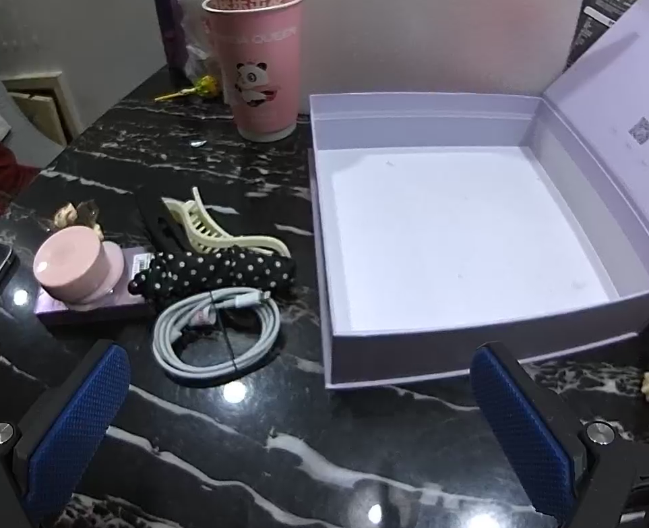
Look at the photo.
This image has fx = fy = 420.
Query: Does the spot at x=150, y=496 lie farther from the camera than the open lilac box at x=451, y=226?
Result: No
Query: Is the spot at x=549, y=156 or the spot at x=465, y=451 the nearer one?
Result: spot at x=465, y=451
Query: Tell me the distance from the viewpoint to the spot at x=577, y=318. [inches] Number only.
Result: 7.5
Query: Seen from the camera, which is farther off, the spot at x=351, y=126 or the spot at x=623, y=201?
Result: spot at x=351, y=126
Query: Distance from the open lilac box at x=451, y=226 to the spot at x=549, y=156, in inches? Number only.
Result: 5.1
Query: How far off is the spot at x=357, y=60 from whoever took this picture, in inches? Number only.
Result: 13.7
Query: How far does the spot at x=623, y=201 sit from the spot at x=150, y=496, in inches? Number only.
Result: 13.6
